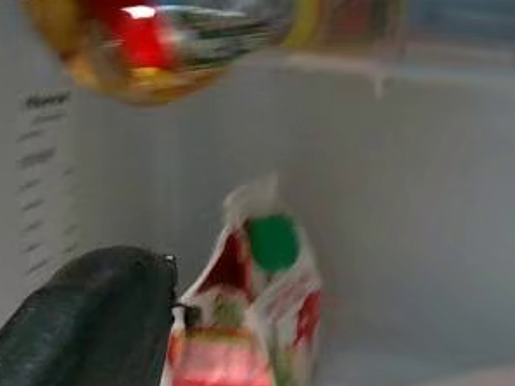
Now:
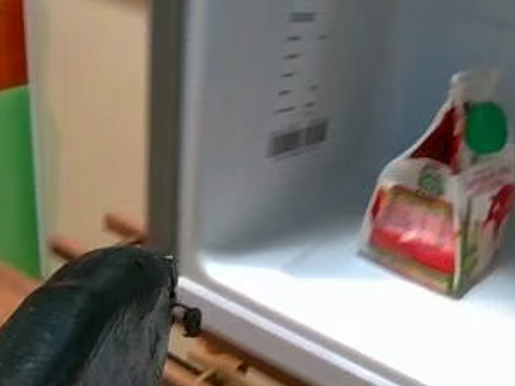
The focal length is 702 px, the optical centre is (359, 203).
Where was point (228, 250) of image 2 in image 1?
out of view
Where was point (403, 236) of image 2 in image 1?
[208, 379]
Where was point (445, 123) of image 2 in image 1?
[228, 248]
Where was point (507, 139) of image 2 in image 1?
[300, 247]
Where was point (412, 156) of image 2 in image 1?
[200, 290]
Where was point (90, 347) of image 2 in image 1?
on the gripper
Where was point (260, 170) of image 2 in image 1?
hidden
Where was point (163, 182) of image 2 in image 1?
out of view
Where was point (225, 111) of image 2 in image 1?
out of view
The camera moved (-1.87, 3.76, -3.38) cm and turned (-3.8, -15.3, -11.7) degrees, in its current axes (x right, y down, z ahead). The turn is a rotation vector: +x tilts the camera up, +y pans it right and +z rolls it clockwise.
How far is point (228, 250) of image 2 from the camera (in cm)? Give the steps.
Match in image 1: out of view, so can't triangulate
Estimated depth ≈ 39.7 cm
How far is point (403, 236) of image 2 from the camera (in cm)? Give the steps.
Match in image 1: (208, 379)
Lens distortion: small
With the camera's turn undone = (208, 379) rotated by (3.8, 15.3, 11.7) degrees = (371, 312)
Parallax in y = 312 − 236 = 76 px
Pixels from centre = 312 − 203 = 109 px
Depth = (focal length × move down − pixels from centre × move ahead) / parallax = (702 × 3.76 − 109 × (-3.38)) / 76 = (2639.52 − (-368.42)) / 76 = 3007.94 / 76 = 39.6 cm
